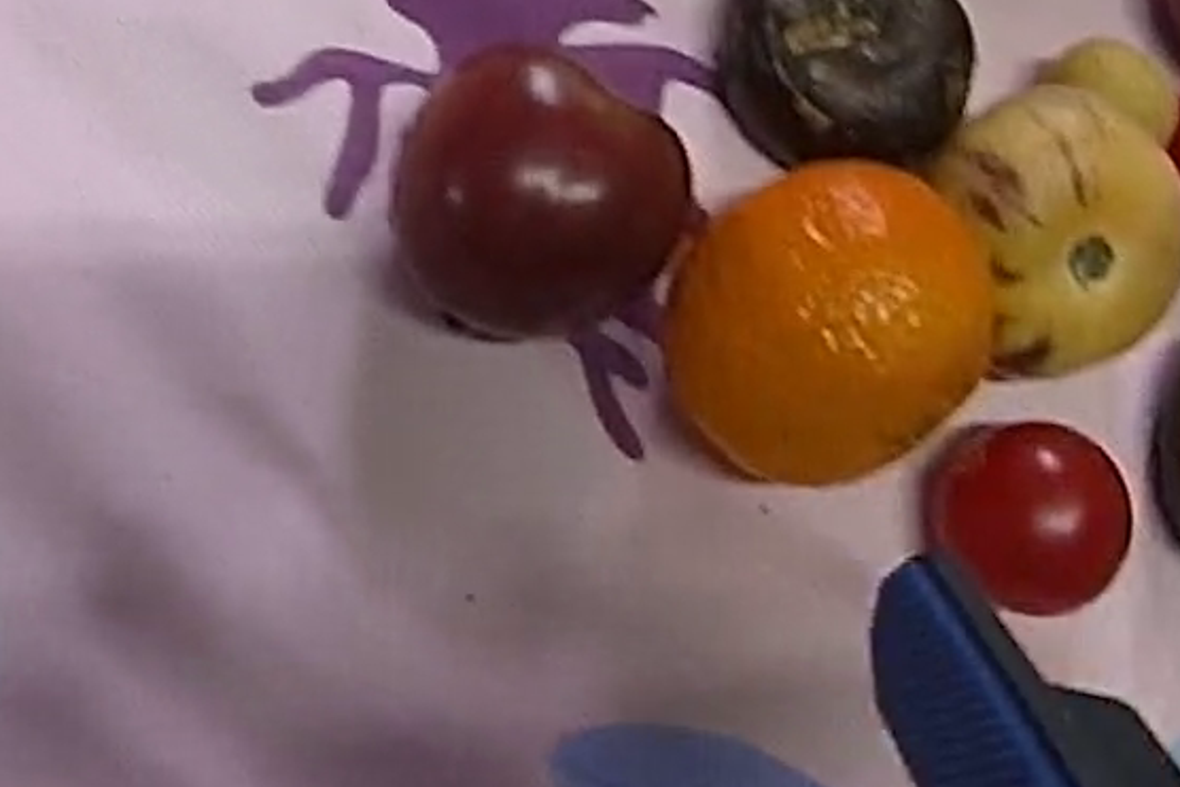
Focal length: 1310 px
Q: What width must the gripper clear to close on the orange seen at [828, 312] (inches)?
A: 2
